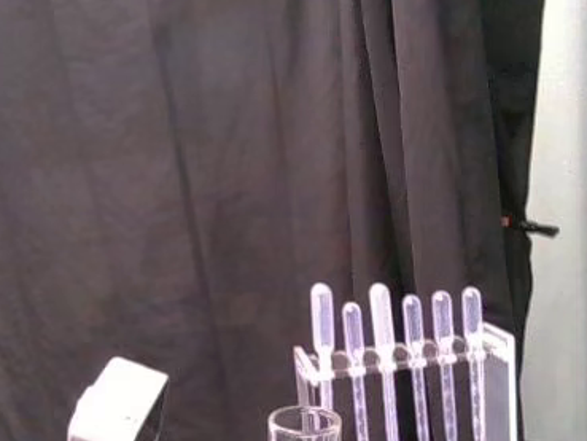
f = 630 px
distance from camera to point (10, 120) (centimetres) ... 114.0
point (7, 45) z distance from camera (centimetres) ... 112.4
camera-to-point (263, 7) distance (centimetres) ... 107.6
